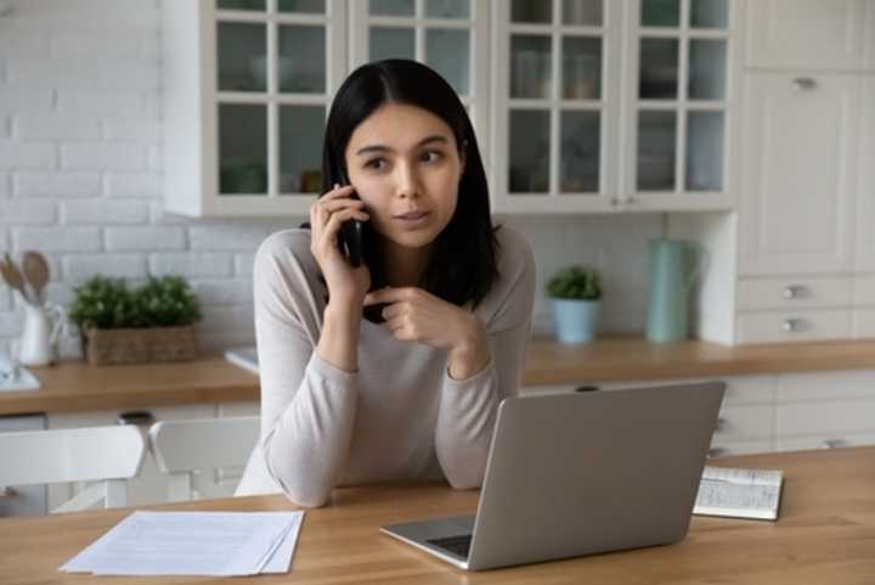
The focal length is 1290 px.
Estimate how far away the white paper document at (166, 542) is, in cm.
165.4
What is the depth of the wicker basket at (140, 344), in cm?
345.9
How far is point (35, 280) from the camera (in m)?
3.418
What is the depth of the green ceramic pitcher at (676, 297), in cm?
405.1
